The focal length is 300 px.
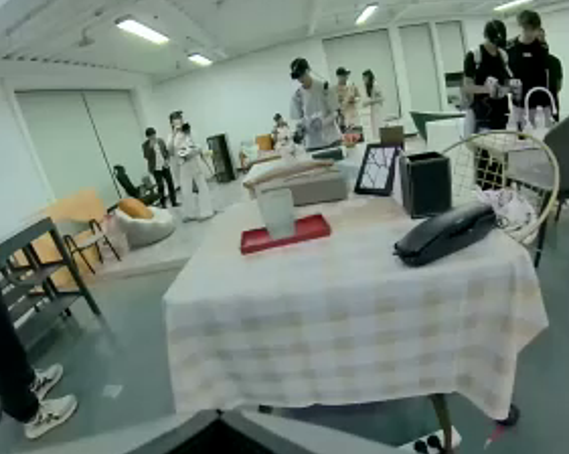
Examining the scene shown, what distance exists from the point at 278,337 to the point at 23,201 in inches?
141.88

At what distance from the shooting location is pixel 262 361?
0.516 m

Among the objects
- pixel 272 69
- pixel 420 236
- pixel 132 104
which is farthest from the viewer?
pixel 272 69

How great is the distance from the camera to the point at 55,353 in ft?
4.958

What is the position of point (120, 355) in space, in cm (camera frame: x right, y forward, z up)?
(-88.8, 143.2, -70.7)

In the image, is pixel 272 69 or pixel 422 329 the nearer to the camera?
pixel 422 329

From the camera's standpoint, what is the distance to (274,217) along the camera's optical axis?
25.51 inches

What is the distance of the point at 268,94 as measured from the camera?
5820mm

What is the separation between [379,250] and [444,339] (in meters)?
0.182

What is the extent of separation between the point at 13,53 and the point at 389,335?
14.204 feet

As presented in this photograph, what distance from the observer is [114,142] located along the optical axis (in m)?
4.487

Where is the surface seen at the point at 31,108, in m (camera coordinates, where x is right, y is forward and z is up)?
(-3.056, 2.924, 1.582)

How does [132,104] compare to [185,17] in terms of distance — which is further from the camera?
[132,104]

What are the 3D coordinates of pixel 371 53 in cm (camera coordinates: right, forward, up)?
(184.9, 595.4, 351.8)

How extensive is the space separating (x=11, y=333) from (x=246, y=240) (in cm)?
106.3

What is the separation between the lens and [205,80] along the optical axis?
18.555 feet

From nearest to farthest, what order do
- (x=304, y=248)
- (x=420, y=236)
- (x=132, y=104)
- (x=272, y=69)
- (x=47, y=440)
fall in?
(x=420, y=236) → (x=304, y=248) → (x=47, y=440) → (x=132, y=104) → (x=272, y=69)

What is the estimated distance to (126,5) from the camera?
105.08 inches

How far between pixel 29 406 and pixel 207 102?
19.132ft

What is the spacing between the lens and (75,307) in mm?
2124

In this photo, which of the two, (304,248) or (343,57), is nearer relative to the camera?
(304,248)

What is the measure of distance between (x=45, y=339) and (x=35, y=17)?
9.738 ft

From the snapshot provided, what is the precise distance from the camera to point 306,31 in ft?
17.932
